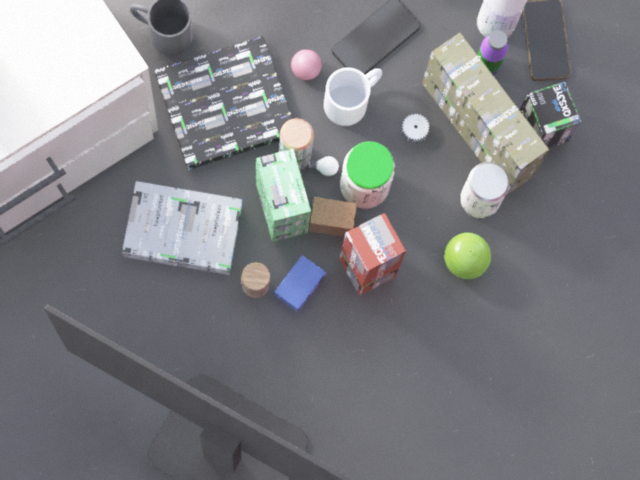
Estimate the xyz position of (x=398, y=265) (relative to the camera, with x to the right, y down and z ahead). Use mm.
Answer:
(125, 41, 3010)

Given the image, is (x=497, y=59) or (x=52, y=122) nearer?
(x=52, y=122)

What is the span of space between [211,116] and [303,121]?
188mm

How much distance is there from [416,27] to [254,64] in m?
0.283

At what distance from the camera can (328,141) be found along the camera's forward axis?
3.152m

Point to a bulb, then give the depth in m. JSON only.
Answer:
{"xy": [325, 166], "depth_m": 3.111}

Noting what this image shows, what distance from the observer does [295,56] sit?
123.69 inches

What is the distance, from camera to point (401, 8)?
3199 millimetres

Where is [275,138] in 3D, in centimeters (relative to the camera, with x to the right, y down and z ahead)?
(-7.3, -16.7, 312.5)

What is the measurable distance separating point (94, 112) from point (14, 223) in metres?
0.345

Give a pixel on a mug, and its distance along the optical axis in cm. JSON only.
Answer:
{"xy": [348, 95], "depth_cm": 316.7}

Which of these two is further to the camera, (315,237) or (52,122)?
(315,237)

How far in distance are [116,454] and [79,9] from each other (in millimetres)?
715

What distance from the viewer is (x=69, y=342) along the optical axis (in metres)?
2.806

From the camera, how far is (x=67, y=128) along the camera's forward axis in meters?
2.804

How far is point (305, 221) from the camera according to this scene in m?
3.029

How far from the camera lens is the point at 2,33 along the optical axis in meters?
2.818

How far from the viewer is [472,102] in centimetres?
299.9
